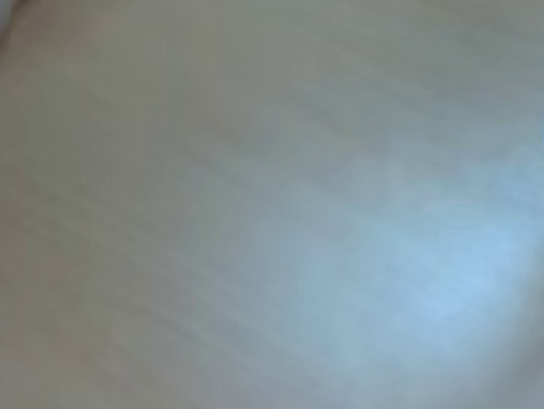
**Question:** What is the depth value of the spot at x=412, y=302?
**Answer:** around 347 millimetres

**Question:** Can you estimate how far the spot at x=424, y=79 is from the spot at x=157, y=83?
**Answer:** around 126 millimetres

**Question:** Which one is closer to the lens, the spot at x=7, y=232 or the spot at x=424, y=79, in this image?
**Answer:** the spot at x=7, y=232

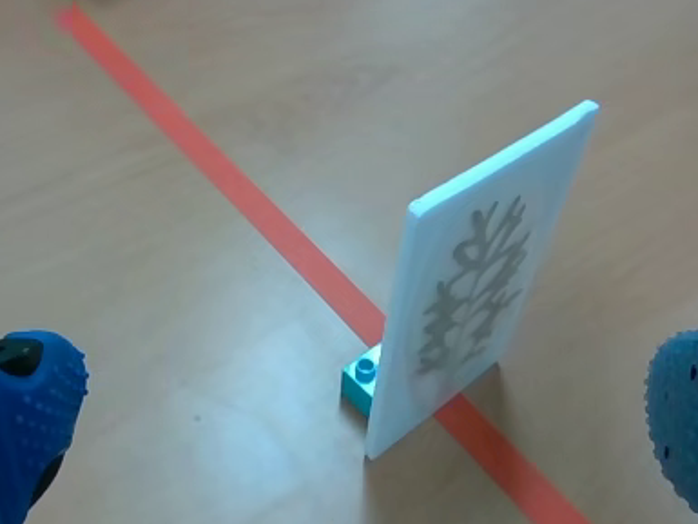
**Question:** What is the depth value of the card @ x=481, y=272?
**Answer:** around 268 millimetres

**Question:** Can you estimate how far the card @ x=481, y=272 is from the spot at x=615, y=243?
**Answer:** around 172 millimetres

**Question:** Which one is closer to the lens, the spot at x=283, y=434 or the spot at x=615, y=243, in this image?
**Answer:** the spot at x=283, y=434

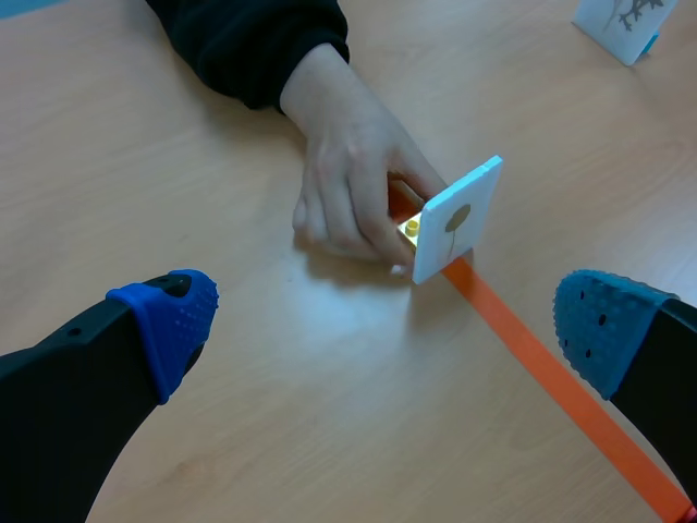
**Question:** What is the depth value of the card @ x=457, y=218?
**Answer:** around 260 millimetres

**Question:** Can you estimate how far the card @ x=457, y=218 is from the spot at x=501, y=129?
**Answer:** around 146 millimetres

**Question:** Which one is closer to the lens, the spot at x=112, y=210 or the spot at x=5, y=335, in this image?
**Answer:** the spot at x=5, y=335

